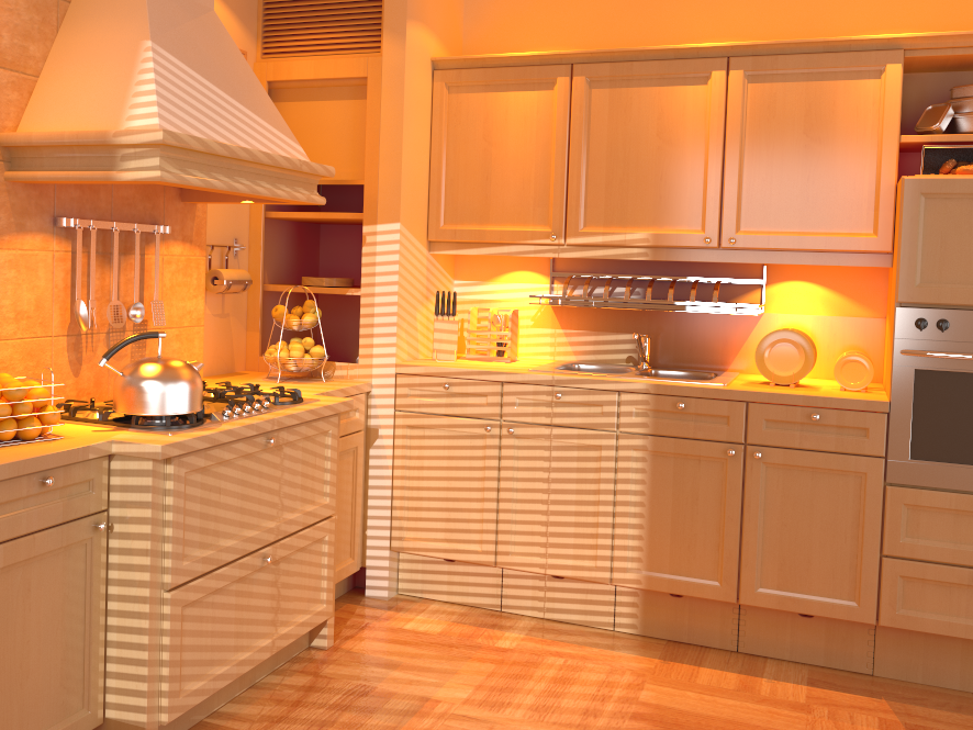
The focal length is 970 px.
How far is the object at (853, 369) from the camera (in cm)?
347.3
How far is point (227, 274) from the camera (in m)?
3.797
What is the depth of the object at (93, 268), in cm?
299.8
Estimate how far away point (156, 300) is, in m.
3.266
